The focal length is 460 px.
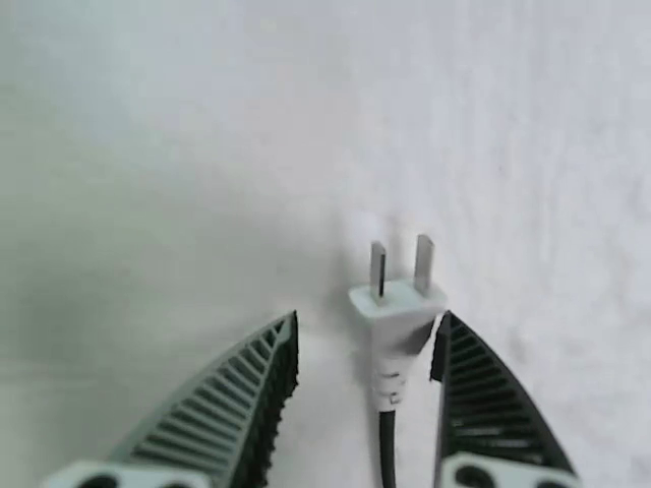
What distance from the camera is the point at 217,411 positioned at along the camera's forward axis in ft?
0.306

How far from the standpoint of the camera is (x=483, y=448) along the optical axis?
0.274 feet

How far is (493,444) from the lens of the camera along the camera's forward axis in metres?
0.084

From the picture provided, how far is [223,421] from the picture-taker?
0.092 m

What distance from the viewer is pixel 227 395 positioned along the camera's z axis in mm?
98
